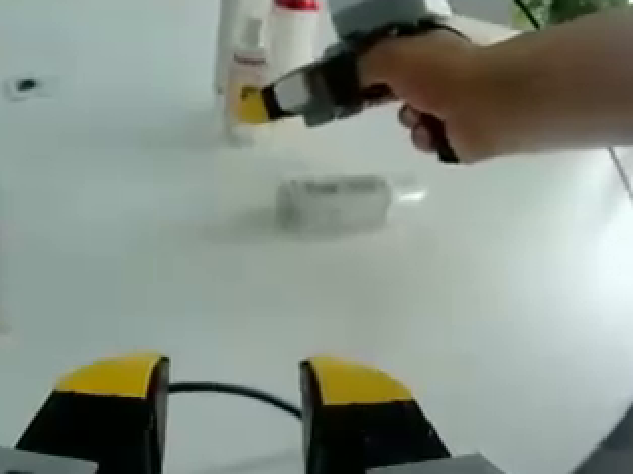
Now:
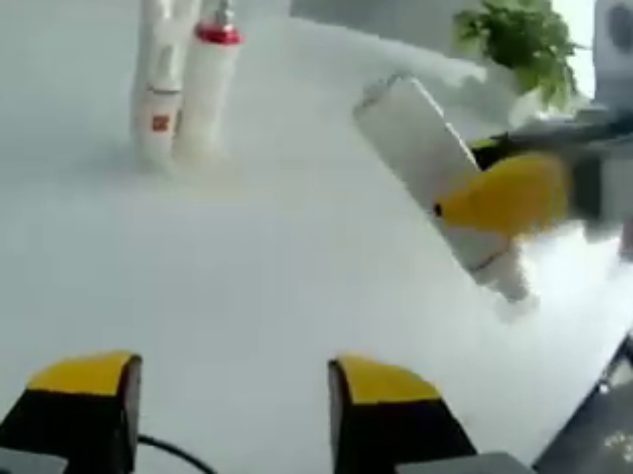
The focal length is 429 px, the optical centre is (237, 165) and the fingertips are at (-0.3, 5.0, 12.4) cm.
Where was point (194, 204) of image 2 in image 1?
[278, 175]
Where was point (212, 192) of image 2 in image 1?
[296, 162]
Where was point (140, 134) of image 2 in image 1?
[225, 106]
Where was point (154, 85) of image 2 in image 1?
[240, 55]
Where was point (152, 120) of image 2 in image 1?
[239, 90]
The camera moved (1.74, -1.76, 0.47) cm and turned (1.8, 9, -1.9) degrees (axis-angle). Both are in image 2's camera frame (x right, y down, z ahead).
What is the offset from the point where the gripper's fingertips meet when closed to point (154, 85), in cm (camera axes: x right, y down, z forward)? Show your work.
Same point in image 1: (240, 55)
Lens distortion: too large to triangulate
Depth by eye ~ 34.3 cm
Right of the camera ~ -6.8 cm
Down from the camera ~ -6.5 cm
From the fingertips = (right, down, depth) - fingertips = (-6.8, -6.5, 34.3) - (-0.3, 5.0, 12.4) = (-6.5, -11.5, 21.9) cm
Between the fingers? no
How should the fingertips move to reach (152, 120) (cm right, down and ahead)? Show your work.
Same point in image 1: (239, 90)
Lens distortion: small
With the camera's turn undone = (239, 90) rotated by (-1.8, -9, 1.9) degrees = (174, 102)
Parallax in x = 174 - 152 = 22 px
Pixels from centre = 174 - 237 = -63 px
Depth = (focal length * move right - pixels from centre * move ahead) / parallax = (429 * 1.74 - (-63) * 0.47) / 22 = (746.46 - (-29.61)) / 22 = 776.07 / 22 = 35.3 cm
Right of the camera = (x - centre x) * depth / focal length = (152 - 237) * 35.3 / 429 = -7.0 cm
Down from the camera = (y - centre y) * depth / focal length = (120 - 165) * 35.3 / 429 = -3.7 cm
From the fingertips = (right, down, depth) - fingertips = (-7.0, -3.7, 35.3) - (-0.3, 5.0, 12.4) = (-6.7, -8.7, 22.9) cm
Between the fingers? no
